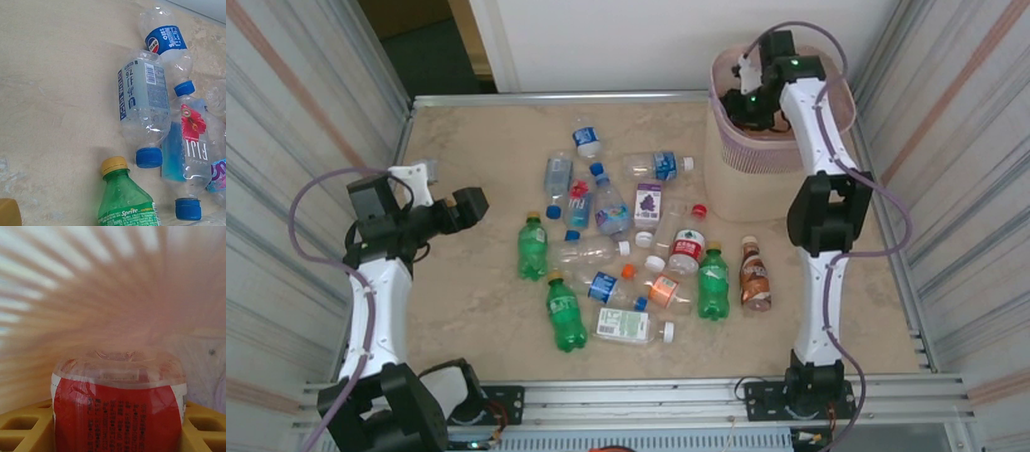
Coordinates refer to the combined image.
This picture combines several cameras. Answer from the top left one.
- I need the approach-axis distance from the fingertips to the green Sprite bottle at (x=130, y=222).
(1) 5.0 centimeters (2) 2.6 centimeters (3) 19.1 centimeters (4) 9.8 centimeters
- (4)
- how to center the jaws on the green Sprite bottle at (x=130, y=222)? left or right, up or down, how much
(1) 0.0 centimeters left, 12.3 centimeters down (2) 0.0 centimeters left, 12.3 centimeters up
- (1)
